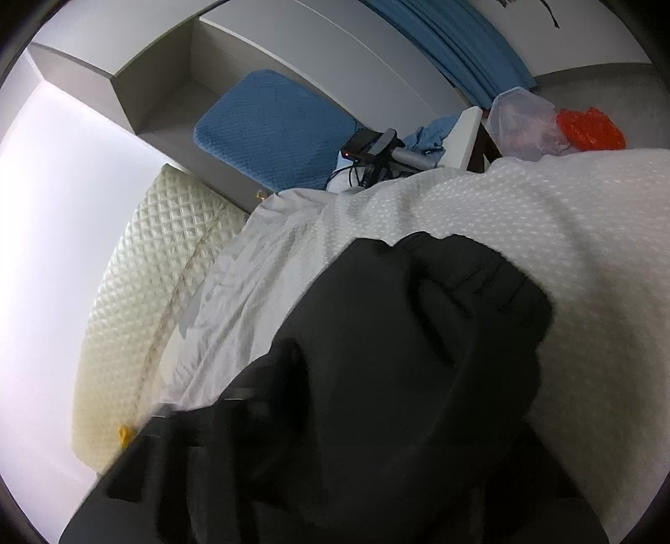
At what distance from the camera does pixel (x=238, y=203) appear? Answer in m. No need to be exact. 0.98 m
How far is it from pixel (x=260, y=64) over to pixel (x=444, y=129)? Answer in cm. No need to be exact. 64 cm
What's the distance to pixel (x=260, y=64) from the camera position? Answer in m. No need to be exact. 0.61 m
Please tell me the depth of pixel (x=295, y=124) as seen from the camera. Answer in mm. 616 mm
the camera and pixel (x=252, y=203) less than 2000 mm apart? Yes
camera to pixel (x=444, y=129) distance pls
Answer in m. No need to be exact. 0.47 m
